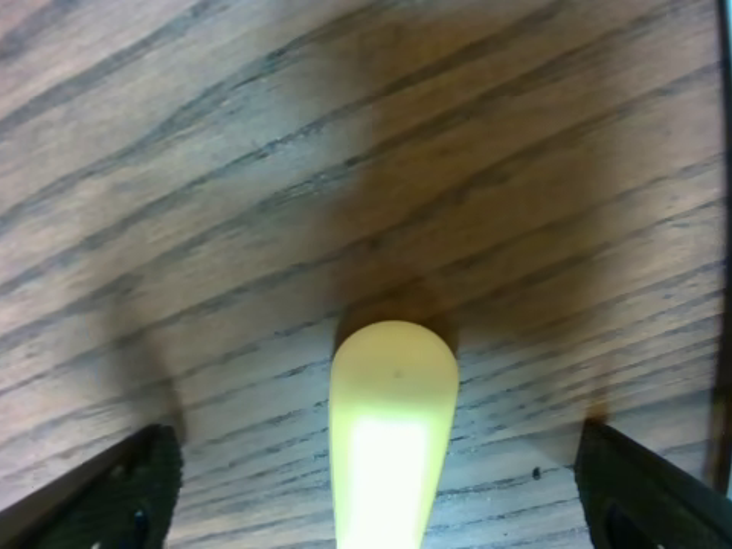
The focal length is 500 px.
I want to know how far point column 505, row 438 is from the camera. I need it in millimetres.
95 millimetres

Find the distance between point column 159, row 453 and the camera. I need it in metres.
0.089 metres

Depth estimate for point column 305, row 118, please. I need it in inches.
2.9 inches

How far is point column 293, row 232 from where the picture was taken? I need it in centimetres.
8.1 centimetres

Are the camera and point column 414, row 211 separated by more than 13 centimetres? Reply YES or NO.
NO

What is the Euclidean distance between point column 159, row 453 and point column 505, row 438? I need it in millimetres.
64 millimetres

